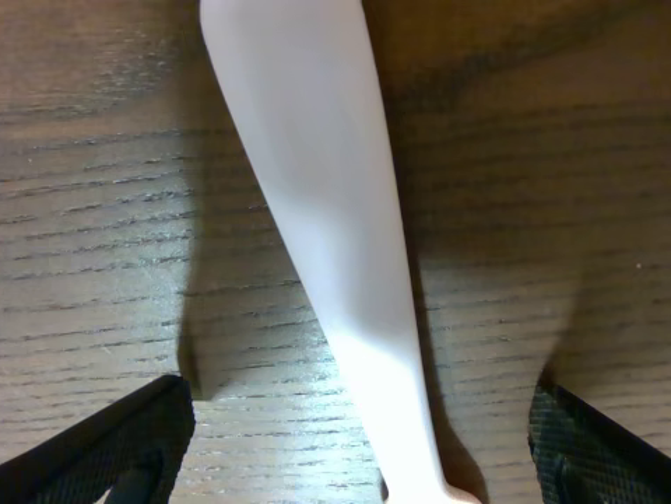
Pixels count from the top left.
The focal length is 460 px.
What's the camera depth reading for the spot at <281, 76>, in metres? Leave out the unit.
0.066
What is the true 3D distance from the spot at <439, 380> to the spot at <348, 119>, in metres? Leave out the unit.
0.057
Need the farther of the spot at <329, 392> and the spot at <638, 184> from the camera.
spot at <329, 392>
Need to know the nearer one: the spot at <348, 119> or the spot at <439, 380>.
spot at <348, 119>
